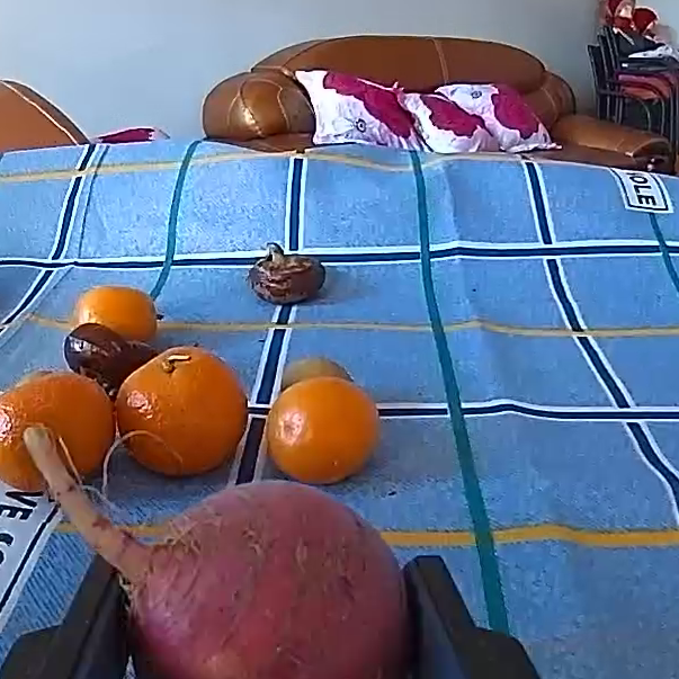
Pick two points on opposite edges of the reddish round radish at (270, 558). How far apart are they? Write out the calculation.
Physical size ≈ 3.9 cm
Edges: (130, 625), (359, 517)
Size in pixels = √((359 - 130)² + (625 - 517)²) = 253 px
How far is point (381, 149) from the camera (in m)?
0.45
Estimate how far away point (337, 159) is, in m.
0.43
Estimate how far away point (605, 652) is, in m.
0.16
